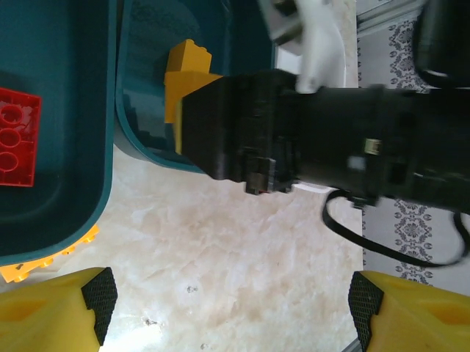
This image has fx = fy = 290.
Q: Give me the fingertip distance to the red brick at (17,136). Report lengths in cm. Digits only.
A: 18.9
